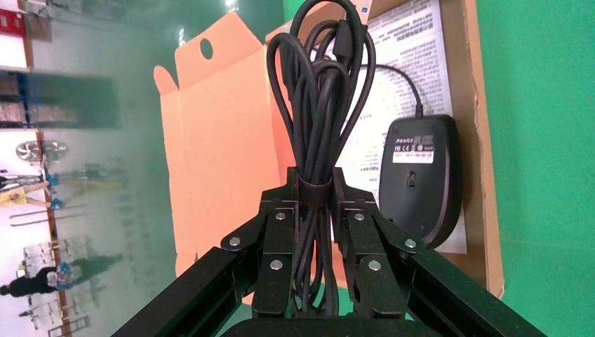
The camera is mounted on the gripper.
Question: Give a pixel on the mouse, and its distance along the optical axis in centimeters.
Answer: (419, 179), 22.0 cm

